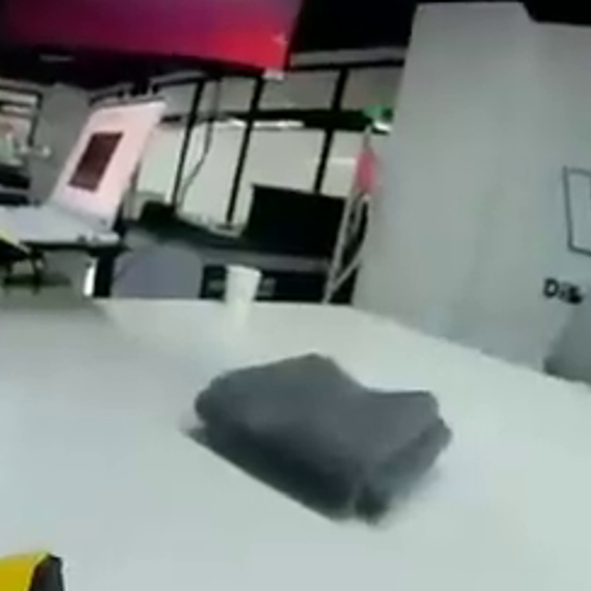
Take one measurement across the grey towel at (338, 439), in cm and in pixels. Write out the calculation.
Actual size ~ 20.4 cm
Opposite edges: (204, 392), (424, 469)
Size in pixels = sqrt((424 - 204)**2 + (469 - 392)**2) = 233 px
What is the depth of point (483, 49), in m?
2.854
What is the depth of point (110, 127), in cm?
83.6
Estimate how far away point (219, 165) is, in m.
5.070
